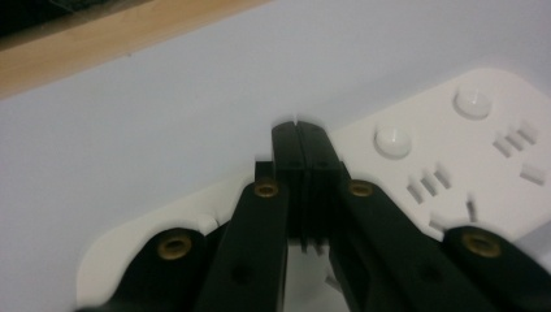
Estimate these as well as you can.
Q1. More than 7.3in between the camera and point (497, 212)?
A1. no

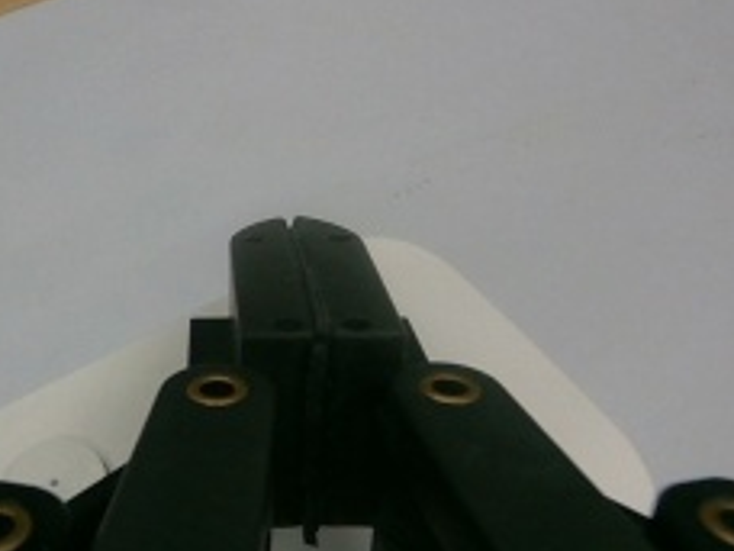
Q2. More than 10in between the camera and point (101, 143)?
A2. no

